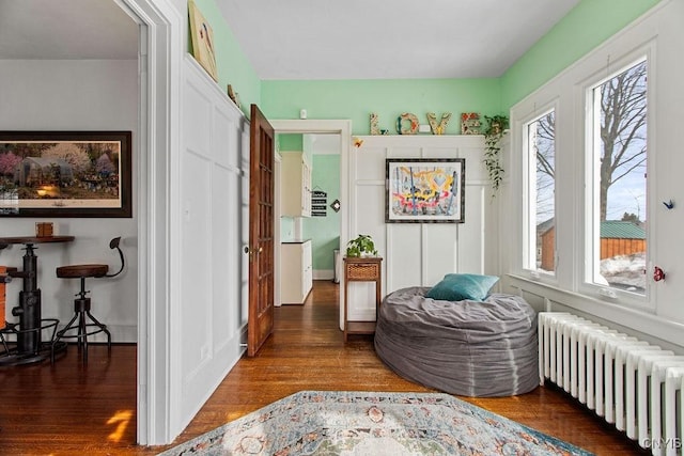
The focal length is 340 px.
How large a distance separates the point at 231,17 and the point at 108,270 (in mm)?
2590

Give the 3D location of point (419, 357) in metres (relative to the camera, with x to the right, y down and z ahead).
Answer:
(0.58, 0.97, 2.54)

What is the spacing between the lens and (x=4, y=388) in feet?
7.97

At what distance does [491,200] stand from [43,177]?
15.2 ft

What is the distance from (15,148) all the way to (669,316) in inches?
206

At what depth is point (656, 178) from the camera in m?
1.84

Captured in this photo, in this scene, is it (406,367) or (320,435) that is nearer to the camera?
(320,435)

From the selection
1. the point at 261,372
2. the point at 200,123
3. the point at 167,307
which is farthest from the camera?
the point at 261,372

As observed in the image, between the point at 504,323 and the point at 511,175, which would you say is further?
the point at 511,175

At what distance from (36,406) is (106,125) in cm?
252

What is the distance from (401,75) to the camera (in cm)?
368

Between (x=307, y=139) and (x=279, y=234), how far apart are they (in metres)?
2.05

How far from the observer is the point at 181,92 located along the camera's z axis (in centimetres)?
192

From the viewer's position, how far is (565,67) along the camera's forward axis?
265 centimetres

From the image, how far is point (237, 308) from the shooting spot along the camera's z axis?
305 cm

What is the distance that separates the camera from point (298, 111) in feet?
12.6

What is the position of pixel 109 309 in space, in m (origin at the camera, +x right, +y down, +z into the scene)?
(-2.34, 0.82, 3.42)

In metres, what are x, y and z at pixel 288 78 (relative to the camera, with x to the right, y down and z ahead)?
(-0.60, -1.66, 3.76)

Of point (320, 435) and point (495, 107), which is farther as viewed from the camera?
point (495, 107)

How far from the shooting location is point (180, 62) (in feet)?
6.29

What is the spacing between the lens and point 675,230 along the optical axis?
1.73 meters

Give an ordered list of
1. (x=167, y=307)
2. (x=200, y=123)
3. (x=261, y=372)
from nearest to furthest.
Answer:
(x=167, y=307) < (x=200, y=123) < (x=261, y=372)

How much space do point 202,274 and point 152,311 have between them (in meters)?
0.51
